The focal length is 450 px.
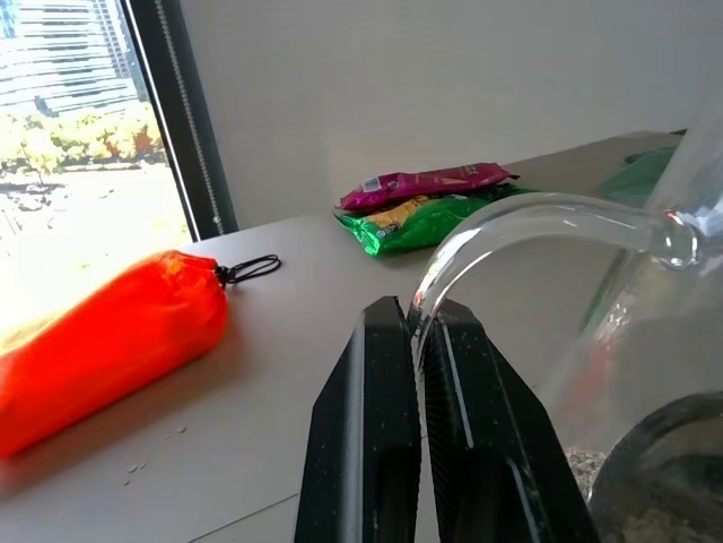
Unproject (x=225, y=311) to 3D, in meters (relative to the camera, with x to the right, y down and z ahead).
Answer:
(-0.104, 0.028, 0.339)

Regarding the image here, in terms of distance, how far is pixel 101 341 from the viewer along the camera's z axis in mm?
273

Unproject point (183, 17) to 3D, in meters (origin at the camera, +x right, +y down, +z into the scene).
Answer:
(-0.241, -0.345, 0.593)

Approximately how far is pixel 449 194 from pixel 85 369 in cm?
36.1

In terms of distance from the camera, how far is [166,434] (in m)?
0.252

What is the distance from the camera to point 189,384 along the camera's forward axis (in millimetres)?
290

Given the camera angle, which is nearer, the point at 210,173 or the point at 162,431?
the point at 162,431

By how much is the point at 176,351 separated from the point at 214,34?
1.646 feet

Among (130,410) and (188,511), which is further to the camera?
(130,410)

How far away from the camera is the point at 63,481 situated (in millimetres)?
229

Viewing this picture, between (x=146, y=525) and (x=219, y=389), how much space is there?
0.298ft

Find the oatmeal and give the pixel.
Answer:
(588,466)

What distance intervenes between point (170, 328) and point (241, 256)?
0.617 ft

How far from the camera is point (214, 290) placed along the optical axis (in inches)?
12.93

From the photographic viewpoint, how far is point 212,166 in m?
0.658

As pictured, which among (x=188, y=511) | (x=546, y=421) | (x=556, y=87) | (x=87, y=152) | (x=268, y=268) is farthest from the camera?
(x=87, y=152)

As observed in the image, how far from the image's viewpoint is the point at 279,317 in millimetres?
353

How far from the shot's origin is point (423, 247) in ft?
1.431
